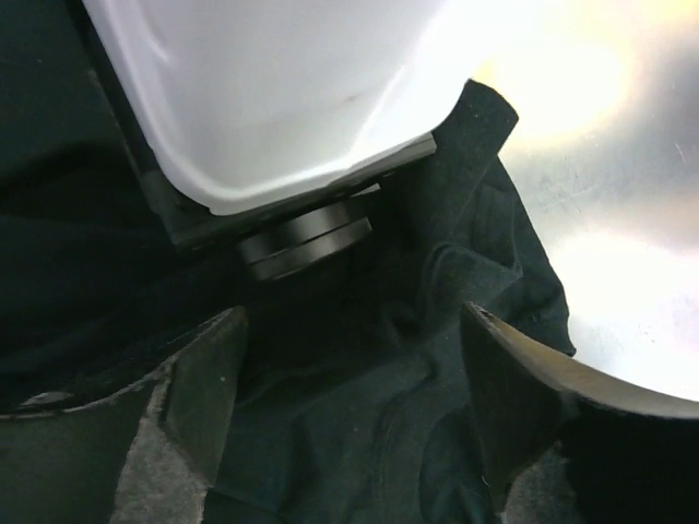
Between the spot at pixel x=22, y=325 and the spot at pixel x=653, y=175, the nearer to the camera turns out to be the spot at pixel x=22, y=325.
The photo places the spot at pixel x=602, y=72 at a depth of 274 millimeters.
Looking through the camera, the spot at pixel x=95, y=227 is about 182 millimeters away.
Relative to the camera, the spot at pixel x=668, y=28 sits at a depth of 285 millimeters.
The distance from the spot at pixel x=95, y=227 to the spot at pixel x=22, y=325 is 48 millimeters.
The spot at pixel x=395, y=432 is at a depth of 236 millimeters.
